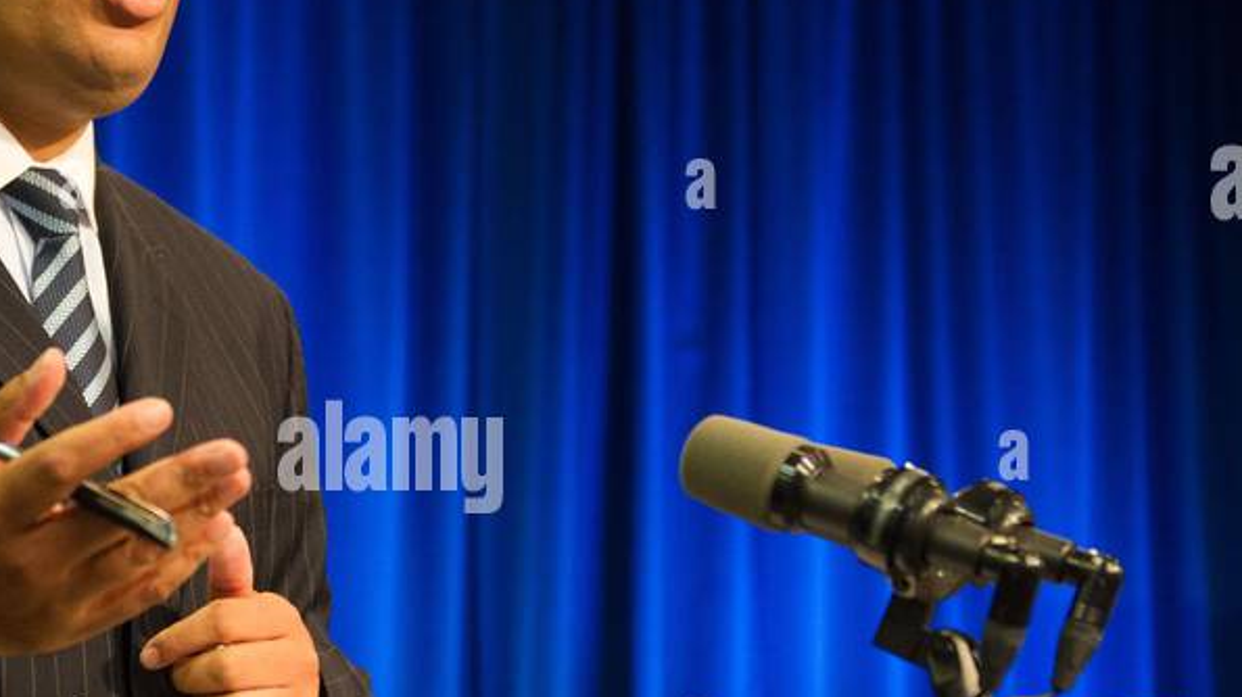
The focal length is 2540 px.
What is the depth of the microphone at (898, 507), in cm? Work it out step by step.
Edges: (677, 471), (1121, 584)
Physical size parallel to the image plane ≈ 22.9 cm
Size in pixels = √((1121 - 677)² + (584 - 471)²) = 458 px
Depth = focal length · physical size / size in pixels = 2540 · 22.9 / 458 = 127.0 cm
